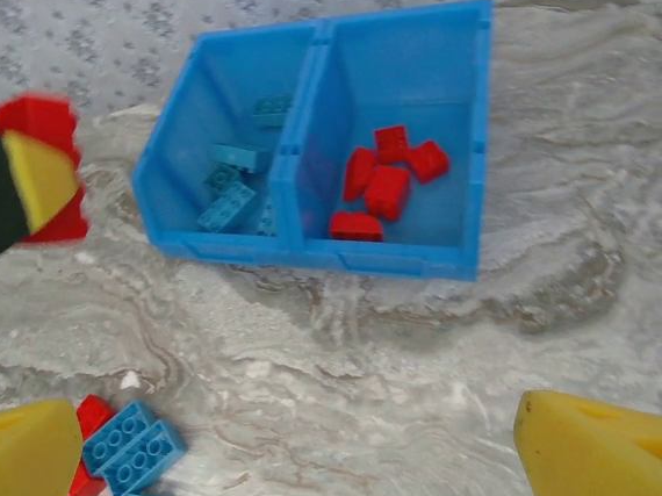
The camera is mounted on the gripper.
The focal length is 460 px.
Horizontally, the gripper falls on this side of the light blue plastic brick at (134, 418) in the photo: right
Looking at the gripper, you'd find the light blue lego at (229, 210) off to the left in this shot.
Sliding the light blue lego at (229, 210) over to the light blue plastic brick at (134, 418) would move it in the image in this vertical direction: down.
